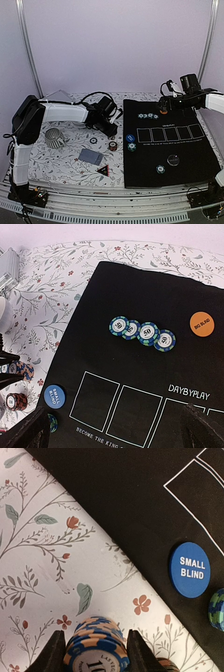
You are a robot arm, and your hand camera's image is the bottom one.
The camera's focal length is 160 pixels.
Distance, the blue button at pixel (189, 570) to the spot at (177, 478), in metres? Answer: About 0.094m.
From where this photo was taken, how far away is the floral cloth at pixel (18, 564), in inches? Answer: About 5.0in from the camera.
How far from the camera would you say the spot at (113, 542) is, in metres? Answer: Somewhere near 0.136m.
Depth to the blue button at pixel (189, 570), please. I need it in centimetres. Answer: 12.8cm, roughly.
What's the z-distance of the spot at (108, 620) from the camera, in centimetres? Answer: Somewhere near 12.2cm.
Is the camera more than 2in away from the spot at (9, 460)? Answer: yes
